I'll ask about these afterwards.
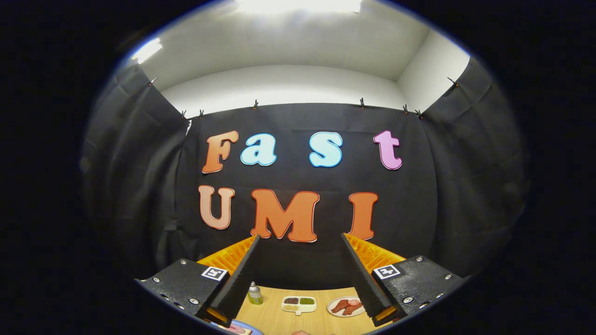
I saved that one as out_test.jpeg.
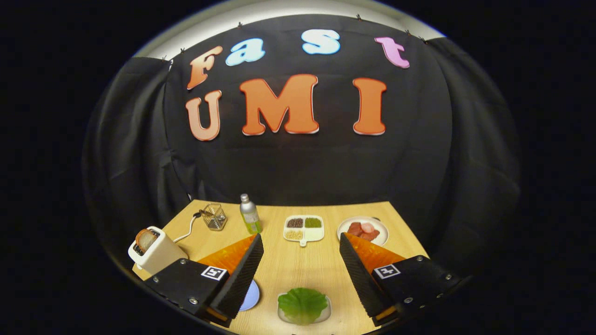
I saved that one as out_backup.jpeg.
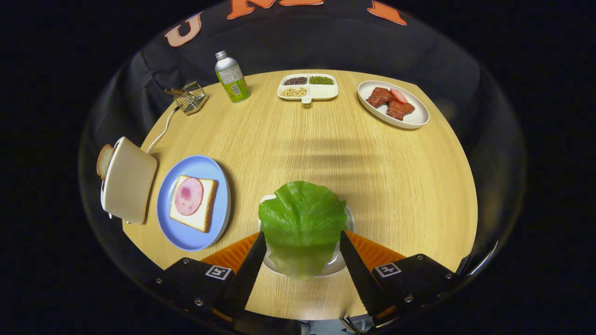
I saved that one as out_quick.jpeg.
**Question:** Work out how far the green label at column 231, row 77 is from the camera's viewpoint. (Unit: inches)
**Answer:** 11.2 inches

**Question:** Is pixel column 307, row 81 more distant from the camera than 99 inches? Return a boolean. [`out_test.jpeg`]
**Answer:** false

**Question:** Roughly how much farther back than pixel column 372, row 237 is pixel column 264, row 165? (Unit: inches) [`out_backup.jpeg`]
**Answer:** 10.0 inches

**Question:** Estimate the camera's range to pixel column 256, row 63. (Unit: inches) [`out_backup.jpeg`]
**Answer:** 19.7 inches

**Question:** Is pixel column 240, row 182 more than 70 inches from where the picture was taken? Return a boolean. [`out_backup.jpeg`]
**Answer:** false

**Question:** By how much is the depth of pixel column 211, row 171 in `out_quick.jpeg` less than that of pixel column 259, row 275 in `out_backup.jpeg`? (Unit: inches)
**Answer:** 4.0 inches

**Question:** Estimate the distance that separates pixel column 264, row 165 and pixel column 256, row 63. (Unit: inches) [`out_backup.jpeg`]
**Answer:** 23.2 inches

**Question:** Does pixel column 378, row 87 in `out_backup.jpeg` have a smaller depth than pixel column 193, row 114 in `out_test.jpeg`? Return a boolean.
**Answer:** true

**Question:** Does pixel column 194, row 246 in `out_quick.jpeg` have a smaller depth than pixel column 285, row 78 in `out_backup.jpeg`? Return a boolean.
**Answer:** true

